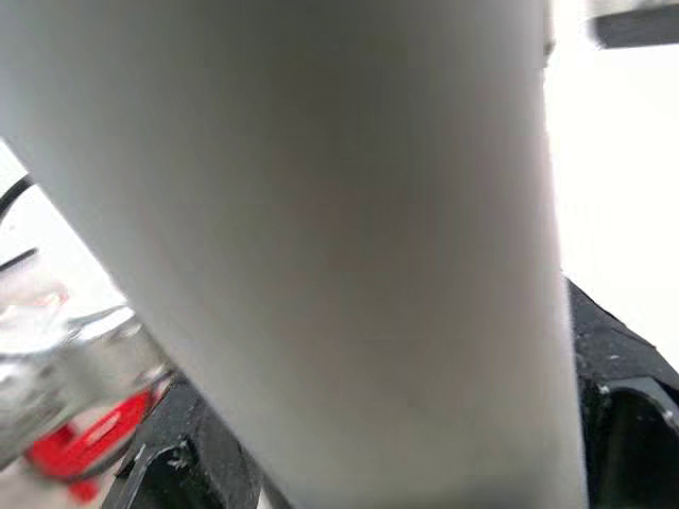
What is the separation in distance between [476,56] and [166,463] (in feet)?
0.21

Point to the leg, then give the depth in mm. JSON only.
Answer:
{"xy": [350, 244], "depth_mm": 44}

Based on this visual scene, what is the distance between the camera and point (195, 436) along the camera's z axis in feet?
0.20

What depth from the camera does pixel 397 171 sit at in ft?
0.14

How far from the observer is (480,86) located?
0.137 feet

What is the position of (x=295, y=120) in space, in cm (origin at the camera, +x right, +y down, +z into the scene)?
(-0.4, -1.1, 3.8)

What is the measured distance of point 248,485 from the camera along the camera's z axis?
0.222ft

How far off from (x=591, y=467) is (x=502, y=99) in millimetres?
55

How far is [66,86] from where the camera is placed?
0.04 metres

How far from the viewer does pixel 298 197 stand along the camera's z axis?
0.04 m

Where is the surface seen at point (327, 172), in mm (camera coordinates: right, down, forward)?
(-1, -7, 40)

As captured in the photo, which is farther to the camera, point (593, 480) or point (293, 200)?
point (593, 480)

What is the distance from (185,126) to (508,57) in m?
0.03

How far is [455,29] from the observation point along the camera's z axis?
3.9cm

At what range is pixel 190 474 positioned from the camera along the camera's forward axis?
62mm

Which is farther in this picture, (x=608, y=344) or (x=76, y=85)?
(x=608, y=344)

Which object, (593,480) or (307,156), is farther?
(593,480)
